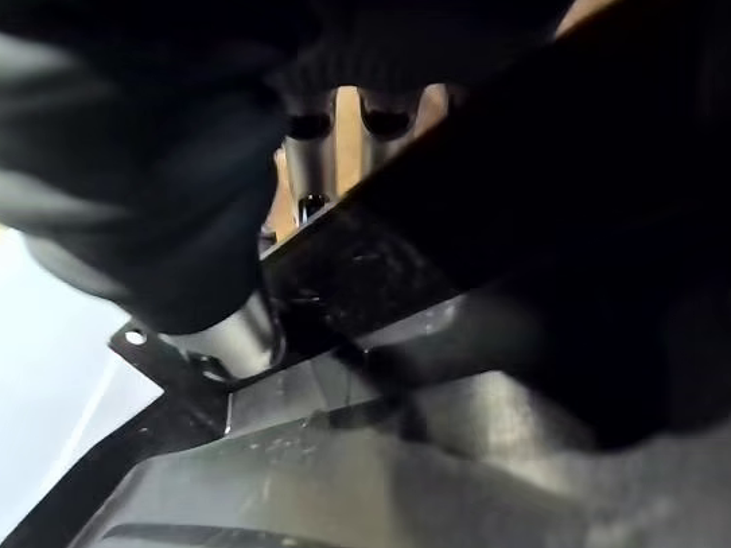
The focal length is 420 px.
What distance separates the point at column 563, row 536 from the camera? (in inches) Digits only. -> 3.0
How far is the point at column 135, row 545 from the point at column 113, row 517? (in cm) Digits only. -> 2.1
